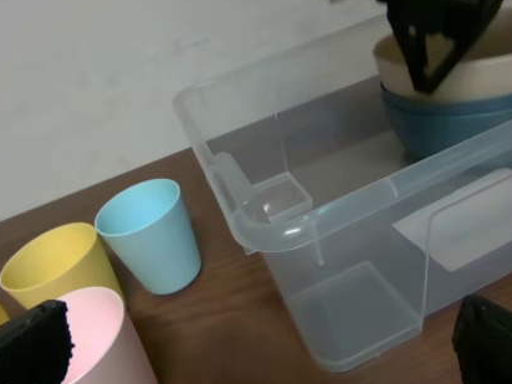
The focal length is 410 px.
### pointing at the pink cup at pixel (111, 373): required horizontal and vertical move
left 7.7 centimetres / down 12.1 centimetres

### Question for the scene: gripper goes 12 centimetres ahead in its facing direction — is the yellow cup at pixel (56, 256) still beyond it?
yes

### How far must you still advance to be level with the pink cup at pixel (111, 373)?
~7.8 centimetres

